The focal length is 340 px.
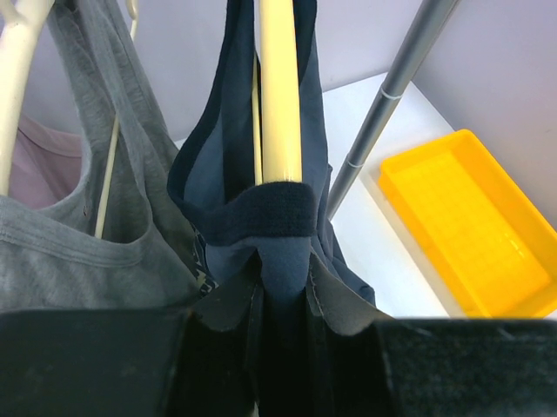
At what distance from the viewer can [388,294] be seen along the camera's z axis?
0.61m

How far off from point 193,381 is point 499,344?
0.112ft

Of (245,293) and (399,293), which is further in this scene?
(399,293)

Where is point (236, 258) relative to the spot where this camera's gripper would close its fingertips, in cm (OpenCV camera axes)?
(-1.7, -0.2, -2.9)

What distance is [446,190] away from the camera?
2.392ft

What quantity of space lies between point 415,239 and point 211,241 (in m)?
0.61

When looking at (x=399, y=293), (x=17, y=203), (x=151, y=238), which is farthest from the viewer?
(x=399, y=293)

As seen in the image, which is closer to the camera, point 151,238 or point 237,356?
point 237,356

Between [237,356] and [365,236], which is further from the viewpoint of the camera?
[365,236]

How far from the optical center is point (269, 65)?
0.341 ft

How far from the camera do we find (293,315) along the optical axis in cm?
9.6

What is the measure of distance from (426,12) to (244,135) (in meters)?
0.18

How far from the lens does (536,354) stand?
0.03 metres

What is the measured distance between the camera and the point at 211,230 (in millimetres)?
120

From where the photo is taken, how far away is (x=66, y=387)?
30mm

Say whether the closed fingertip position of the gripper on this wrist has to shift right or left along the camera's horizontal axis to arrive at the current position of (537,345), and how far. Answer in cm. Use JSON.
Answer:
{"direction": "right", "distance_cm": 2.3}

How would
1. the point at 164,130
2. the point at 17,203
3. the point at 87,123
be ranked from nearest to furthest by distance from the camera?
the point at 17,203 < the point at 87,123 < the point at 164,130

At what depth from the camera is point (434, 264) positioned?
63.8cm

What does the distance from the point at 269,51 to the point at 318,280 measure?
7.2 centimetres

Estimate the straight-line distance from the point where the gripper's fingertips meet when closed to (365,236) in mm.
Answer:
533

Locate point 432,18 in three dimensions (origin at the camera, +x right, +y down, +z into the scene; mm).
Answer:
(104, -132, 234)

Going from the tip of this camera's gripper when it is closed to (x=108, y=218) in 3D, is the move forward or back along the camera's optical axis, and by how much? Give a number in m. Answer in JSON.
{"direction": "forward", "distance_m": 0.084}

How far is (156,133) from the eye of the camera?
0.938ft

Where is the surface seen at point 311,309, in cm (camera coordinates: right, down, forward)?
(0.7, 2.4, 8.0)

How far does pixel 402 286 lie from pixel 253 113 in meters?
0.57

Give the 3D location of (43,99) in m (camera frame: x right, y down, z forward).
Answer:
(-0.349, -0.160, 0.490)
